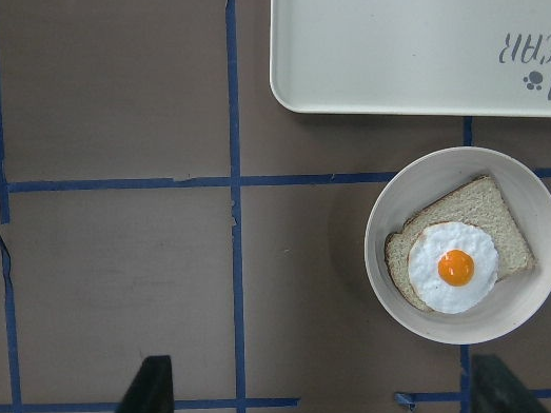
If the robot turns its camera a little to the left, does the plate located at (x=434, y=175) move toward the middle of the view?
no
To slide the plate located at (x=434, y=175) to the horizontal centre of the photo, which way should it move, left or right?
left
